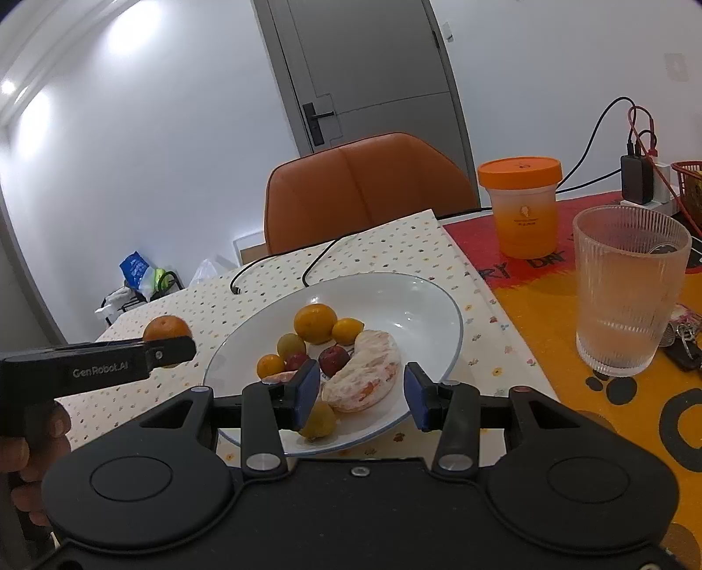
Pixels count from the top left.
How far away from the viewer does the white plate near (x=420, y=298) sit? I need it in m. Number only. 0.27
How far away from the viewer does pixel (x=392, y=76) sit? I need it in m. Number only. 1.41
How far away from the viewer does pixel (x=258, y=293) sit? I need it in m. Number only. 0.46
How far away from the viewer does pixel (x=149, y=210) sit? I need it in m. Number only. 1.67
